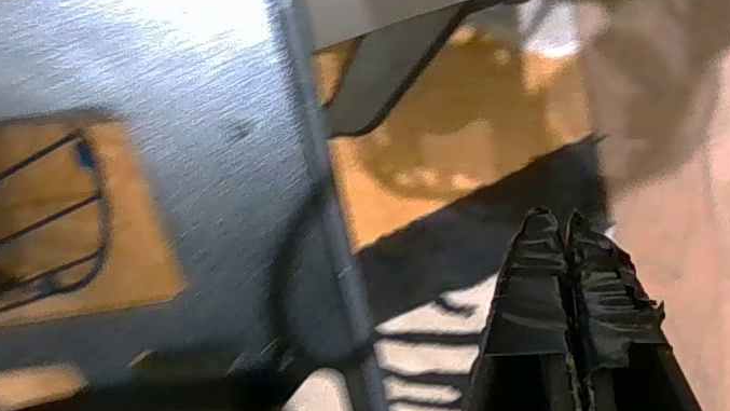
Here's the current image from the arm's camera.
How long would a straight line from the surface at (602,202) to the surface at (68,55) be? 48.6cm
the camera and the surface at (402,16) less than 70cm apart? Yes
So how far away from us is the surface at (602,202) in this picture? 58.0cm
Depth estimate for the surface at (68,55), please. 17.7cm
